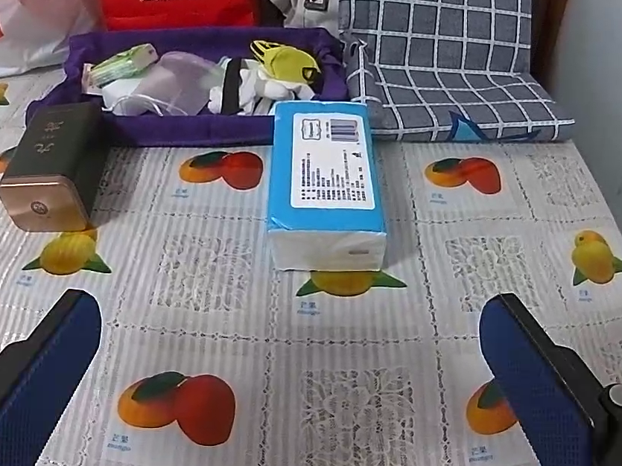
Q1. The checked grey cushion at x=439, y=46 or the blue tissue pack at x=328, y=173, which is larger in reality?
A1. checked grey cushion

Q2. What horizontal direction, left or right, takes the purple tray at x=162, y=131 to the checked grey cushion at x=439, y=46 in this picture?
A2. right

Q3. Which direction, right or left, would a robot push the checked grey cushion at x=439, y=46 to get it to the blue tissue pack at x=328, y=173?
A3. left

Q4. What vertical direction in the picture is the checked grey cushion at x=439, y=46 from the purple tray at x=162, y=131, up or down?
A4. up

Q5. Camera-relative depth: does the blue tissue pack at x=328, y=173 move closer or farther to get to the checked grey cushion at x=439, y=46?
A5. farther

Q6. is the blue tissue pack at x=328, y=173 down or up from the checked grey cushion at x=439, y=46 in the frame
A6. down

